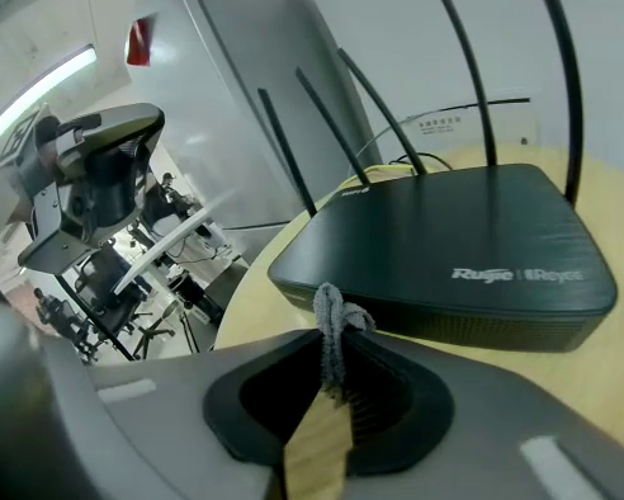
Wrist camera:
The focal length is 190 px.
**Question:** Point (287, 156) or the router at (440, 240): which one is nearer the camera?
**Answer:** the router at (440, 240)

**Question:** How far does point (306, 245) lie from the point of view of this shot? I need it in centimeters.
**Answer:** 17.1 centimeters

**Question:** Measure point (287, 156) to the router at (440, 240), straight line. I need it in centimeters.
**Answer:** 18.3 centimeters

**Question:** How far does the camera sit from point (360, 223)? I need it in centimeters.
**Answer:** 15.6 centimeters

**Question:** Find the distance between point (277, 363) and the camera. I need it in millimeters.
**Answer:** 71 millimeters

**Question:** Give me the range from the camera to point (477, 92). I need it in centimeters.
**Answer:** 10.1 centimeters

